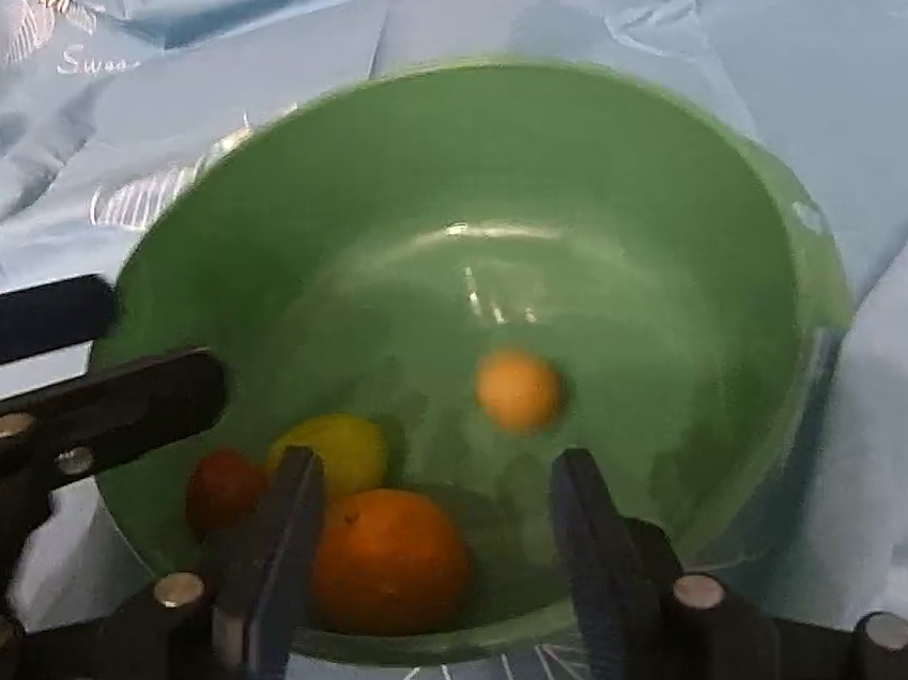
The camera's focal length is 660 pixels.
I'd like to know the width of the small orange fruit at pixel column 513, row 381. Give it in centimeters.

roughly 2.7 cm

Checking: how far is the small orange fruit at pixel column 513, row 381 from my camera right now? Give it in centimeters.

roughly 21.0 cm

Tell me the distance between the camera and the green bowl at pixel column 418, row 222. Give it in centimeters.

roughly 26.9 cm

